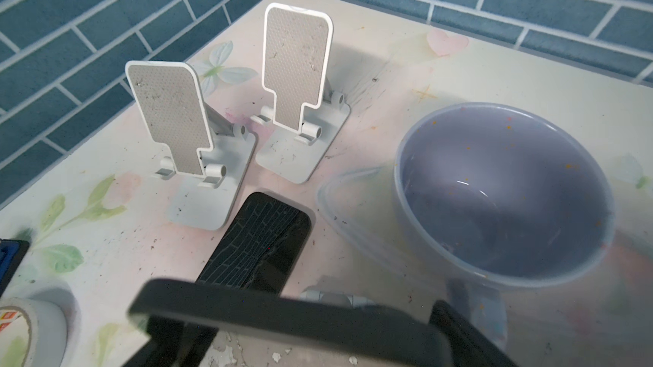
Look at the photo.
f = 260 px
To line the gripper up with the tape roll, it should move 259 mm to the left and 140 mm down.
Aligning the claw with the white phone stand at (297, 98) in the gripper's own frame takes 8 mm to the left and 35 mm up.
Along the camera's viewing axis, the white phone stand at (297, 98) is 236 mm out.
Along the tool axis, the tape roll sits beyond the tool tip by 75 mm.
